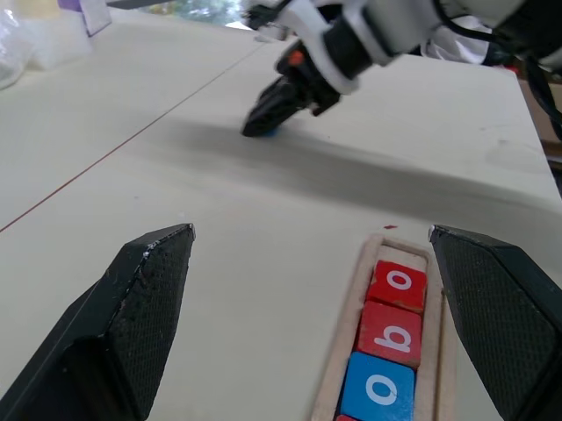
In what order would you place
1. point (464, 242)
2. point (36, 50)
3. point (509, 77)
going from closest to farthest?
point (464, 242) < point (36, 50) < point (509, 77)

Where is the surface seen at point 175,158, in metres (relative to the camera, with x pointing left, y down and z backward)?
(0.095, -0.050, -0.309)

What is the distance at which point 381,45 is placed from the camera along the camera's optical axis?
0.259 metres

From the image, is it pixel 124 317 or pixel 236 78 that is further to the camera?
pixel 236 78

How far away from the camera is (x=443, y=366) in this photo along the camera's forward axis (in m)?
0.178

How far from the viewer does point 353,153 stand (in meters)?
0.333

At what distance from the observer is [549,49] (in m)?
0.226

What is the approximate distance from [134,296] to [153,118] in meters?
0.337

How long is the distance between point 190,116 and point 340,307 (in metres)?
0.267

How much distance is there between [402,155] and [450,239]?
26.4 cm

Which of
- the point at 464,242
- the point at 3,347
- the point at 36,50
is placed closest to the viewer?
the point at 464,242

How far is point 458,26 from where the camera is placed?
0.245 meters

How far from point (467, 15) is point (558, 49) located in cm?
6.2

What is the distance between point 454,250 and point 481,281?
0.013 metres

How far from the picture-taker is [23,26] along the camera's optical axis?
1.327ft

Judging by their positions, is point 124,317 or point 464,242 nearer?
point 124,317

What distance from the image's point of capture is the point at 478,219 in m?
0.271

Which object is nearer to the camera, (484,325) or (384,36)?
(484,325)

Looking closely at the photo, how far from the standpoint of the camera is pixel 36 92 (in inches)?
15.54

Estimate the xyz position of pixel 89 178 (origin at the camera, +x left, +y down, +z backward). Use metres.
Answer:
(0.158, -0.029, -0.281)

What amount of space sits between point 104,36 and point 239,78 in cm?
27.7

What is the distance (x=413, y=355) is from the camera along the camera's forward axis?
0.176 metres

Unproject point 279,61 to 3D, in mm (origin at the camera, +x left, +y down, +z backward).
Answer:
(1, -137, -309)
